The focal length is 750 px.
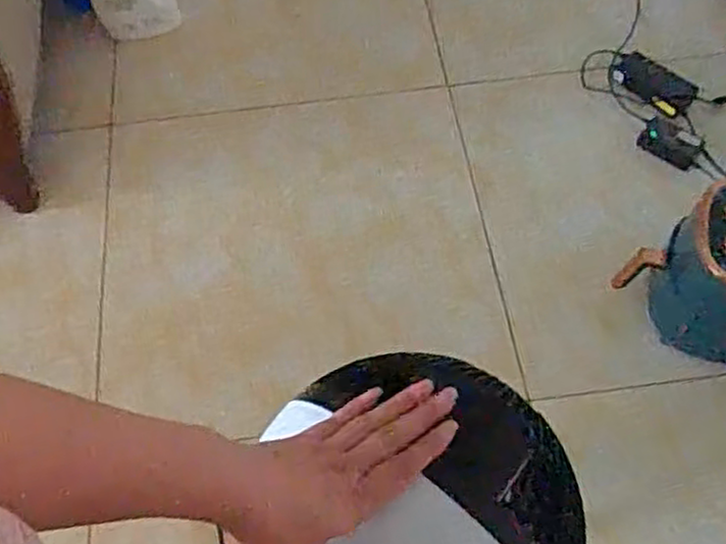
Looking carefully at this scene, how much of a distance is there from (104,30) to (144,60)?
0.121 meters

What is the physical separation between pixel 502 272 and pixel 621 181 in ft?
0.944

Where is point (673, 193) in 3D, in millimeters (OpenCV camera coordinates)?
(573, -146, 1381)

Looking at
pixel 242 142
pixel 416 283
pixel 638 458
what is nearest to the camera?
pixel 638 458

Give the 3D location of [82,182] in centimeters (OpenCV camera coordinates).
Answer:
(-58.2, -18.5, 155.0)

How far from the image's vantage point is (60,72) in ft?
5.460

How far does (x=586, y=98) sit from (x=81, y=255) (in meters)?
1.079

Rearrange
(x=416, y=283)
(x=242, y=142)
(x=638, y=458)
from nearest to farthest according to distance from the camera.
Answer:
(x=638, y=458), (x=416, y=283), (x=242, y=142)

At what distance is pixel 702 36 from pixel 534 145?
46.7 centimetres

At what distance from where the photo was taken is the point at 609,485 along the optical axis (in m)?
1.208

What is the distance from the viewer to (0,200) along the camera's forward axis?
1507 mm

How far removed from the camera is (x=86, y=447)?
37.4 cm

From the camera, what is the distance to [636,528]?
1159mm

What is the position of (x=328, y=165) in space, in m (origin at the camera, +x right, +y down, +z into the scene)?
(-0.070, -0.219, 1.536)

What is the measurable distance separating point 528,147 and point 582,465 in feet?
2.038

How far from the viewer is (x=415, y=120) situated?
1.554 m

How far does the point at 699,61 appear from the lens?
157.9cm

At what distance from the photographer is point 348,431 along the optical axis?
479mm

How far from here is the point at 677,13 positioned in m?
1.623

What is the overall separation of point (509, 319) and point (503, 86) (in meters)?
0.532

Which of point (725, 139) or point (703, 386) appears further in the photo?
point (725, 139)

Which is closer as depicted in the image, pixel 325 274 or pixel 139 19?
pixel 325 274

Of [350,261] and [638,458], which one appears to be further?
[350,261]
